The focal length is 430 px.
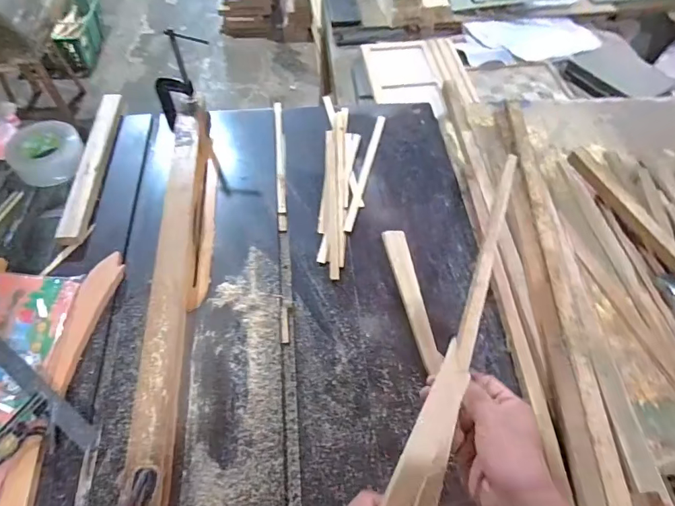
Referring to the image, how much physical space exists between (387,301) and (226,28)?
240.6 cm

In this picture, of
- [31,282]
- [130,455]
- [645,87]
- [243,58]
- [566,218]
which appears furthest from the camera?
[243,58]

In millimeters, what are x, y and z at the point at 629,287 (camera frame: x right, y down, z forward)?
(456, 55, 721)

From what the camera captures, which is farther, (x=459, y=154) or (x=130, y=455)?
(x=459, y=154)

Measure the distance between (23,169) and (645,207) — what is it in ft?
3.669

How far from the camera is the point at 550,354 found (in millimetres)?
624

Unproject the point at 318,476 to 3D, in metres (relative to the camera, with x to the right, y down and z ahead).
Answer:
(-0.025, 0.284, 0.543)

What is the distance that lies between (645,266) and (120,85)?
2442mm

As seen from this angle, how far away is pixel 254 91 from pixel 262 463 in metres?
2.108

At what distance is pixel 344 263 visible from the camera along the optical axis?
2.338 ft

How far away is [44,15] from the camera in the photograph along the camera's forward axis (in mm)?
779

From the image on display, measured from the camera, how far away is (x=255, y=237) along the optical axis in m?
0.731

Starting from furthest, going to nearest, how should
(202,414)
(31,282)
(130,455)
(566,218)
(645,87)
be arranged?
1. (645,87)
2. (566,218)
3. (31,282)
4. (202,414)
5. (130,455)

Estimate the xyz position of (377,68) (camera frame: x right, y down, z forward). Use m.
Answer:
(0.100, -0.474, 1.116)

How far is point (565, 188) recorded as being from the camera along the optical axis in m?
0.835

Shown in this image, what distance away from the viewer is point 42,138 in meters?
0.782

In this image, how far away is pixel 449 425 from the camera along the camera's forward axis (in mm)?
403

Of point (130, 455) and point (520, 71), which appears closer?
point (130, 455)

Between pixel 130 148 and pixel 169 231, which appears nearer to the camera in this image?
pixel 169 231

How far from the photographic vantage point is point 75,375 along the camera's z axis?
0.573m

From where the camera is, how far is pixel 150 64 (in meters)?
2.378

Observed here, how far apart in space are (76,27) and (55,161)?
2.055m

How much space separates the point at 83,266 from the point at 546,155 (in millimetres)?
898
